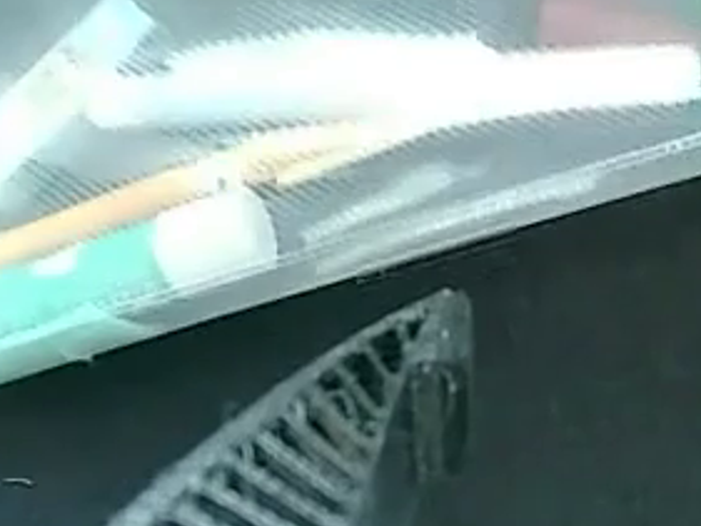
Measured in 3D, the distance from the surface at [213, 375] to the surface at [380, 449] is 17.1 centimetres.
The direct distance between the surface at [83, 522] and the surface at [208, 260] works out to 6.7 centimetres.
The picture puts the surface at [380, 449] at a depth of 11.4 centimetres.
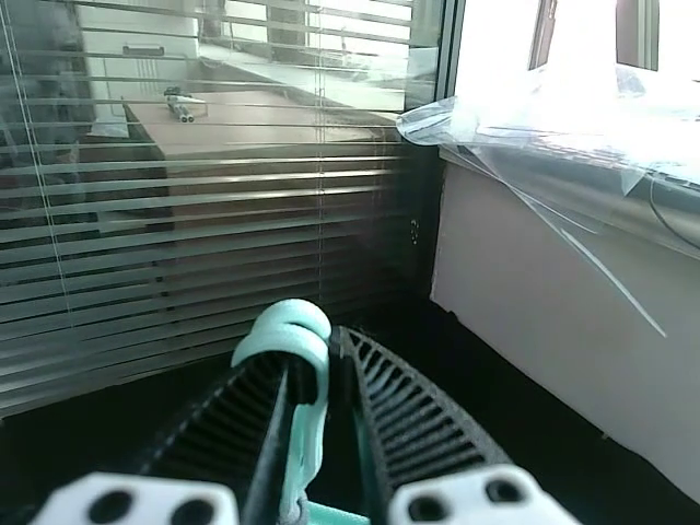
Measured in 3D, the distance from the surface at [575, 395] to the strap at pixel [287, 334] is 57.3 centimetres.
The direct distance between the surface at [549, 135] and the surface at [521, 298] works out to 21.7 centimetres.
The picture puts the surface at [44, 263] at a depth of 54.1 centimetres.
